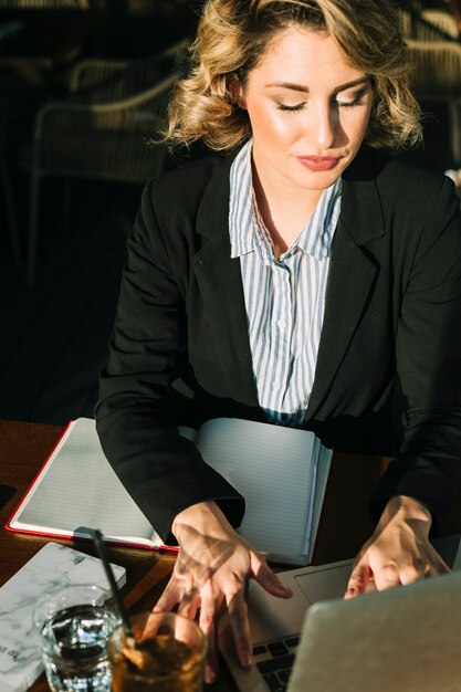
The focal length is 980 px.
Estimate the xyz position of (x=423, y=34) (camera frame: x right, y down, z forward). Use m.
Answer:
(0.88, -1.42, 4.48)

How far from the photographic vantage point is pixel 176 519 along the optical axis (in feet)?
4.32

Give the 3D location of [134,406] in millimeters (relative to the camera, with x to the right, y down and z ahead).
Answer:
(-152, 95, 1550)

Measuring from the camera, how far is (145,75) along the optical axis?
3965mm

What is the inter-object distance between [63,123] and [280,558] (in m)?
2.69

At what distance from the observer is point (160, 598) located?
1.18 meters

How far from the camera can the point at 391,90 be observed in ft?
5.12

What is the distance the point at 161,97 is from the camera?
12.0ft

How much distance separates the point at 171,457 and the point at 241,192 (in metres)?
0.50

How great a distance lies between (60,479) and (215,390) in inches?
15.8

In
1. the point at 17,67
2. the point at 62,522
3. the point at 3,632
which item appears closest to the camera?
the point at 3,632

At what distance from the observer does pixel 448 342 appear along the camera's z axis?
1.57m

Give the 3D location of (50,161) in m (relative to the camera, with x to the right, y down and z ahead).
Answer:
(-0.67, -0.69, 3.66)

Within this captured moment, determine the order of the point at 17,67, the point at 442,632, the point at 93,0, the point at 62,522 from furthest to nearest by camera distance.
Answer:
the point at 93,0, the point at 17,67, the point at 62,522, the point at 442,632

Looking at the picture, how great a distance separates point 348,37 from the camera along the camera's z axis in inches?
53.4

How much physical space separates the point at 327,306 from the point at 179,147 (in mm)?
411

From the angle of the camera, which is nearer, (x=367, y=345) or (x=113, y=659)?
(x=113, y=659)

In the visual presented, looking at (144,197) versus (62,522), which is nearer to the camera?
(62,522)

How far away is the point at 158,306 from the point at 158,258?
8 centimetres

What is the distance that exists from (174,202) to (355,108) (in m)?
0.38

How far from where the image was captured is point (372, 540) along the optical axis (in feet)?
4.10

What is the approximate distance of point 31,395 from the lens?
325 cm

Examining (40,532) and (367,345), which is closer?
(40,532)
